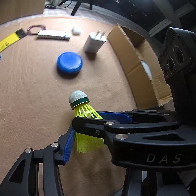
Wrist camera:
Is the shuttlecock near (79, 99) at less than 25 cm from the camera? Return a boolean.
True
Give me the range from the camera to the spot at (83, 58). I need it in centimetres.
Approximately 19.9 cm
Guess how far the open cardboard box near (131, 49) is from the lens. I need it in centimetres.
Approximately 20.5 cm
